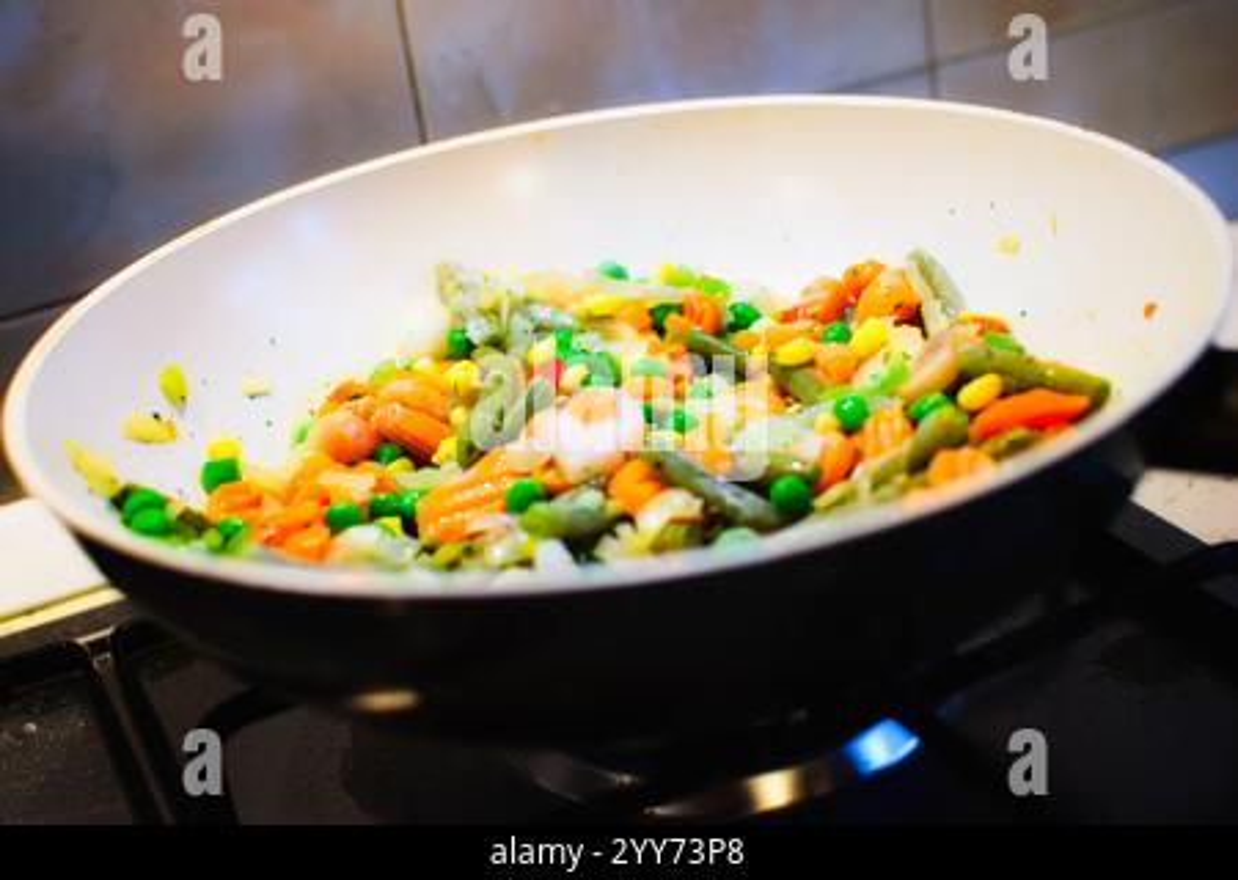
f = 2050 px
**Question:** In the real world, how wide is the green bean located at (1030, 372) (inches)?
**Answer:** 0.3 in

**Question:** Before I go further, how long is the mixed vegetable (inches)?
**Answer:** 9.4 in

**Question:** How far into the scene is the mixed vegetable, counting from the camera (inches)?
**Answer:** 18.5 in

